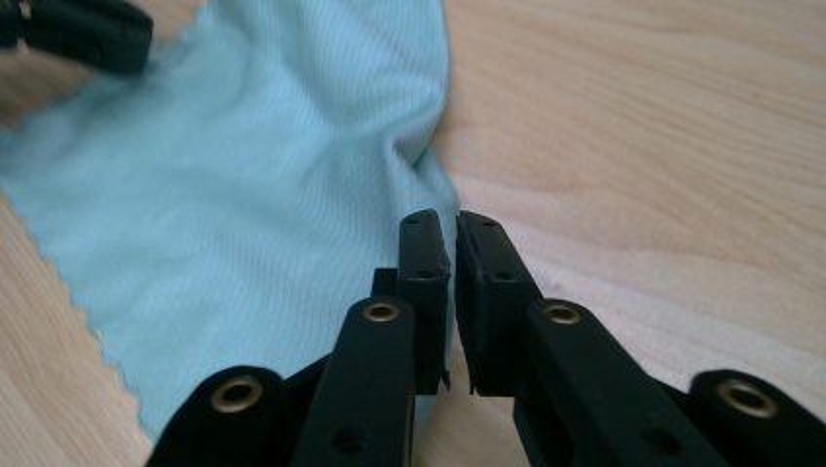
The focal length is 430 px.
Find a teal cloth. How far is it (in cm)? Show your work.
Location: (213, 183)
Endpoints: (71, 293), (446, 72)
Apparent size = sqrt((446 - 71)^2 + (293 - 72)^2) = 435 px
Physical size ≈ 17.1 cm
Depth = focal length * physical size / apparent size = 430 * 17.1 / 435 = 16.9 cm
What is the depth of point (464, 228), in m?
0.098
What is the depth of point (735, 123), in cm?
16.1
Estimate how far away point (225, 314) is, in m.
0.132
